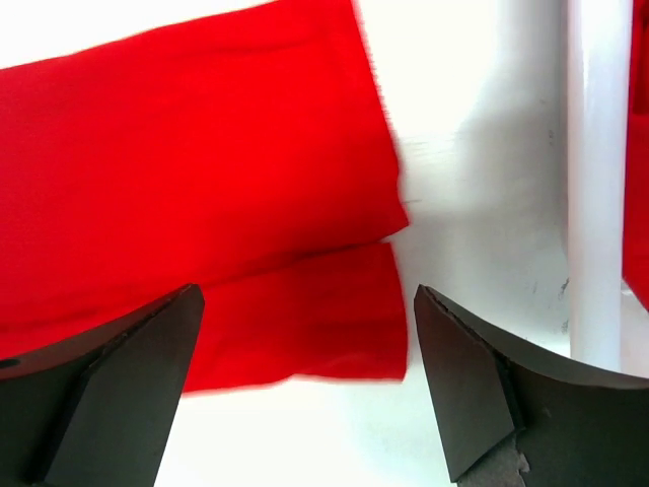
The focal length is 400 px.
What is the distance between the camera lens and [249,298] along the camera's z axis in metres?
0.24

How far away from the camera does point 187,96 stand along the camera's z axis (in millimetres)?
207

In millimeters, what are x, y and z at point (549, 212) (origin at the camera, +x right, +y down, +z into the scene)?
(117, -19, 206)

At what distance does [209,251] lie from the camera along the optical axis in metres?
0.23

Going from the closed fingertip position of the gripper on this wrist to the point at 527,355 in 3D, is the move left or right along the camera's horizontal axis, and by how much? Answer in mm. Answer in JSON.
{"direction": "right", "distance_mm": 49}

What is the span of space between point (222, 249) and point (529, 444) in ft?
0.62

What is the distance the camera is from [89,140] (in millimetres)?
219

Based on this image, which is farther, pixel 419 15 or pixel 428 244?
pixel 428 244

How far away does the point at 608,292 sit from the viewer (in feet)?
0.35

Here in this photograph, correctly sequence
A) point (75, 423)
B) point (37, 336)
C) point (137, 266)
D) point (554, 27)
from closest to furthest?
point (75, 423), point (554, 27), point (137, 266), point (37, 336)

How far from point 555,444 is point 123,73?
0.779ft

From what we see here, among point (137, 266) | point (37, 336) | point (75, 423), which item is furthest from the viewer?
point (37, 336)

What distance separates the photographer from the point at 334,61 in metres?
0.19

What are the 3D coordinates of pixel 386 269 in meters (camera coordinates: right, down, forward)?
(0.035, 0.011, 0.223)

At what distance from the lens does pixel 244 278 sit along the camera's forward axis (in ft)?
0.77

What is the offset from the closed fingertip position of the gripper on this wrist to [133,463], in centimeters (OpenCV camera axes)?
(-4.1, 3.6, -5.3)

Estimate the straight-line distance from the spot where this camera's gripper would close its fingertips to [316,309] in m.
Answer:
0.09

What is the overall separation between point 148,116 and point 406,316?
0.18 m

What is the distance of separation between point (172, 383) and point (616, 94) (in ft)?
0.47

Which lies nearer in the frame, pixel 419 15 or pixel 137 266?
pixel 419 15

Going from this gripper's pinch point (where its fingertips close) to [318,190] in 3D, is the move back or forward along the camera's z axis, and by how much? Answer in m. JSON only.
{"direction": "forward", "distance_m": 0.064}

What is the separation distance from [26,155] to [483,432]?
26.5cm

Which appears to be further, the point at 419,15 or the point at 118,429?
the point at 419,15

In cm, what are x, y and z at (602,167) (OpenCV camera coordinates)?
(7.2, -2.1, 10.1)

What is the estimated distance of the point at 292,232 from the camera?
222 millimetres

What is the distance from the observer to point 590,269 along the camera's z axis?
0.353 feet

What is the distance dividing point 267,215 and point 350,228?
1.83 inches
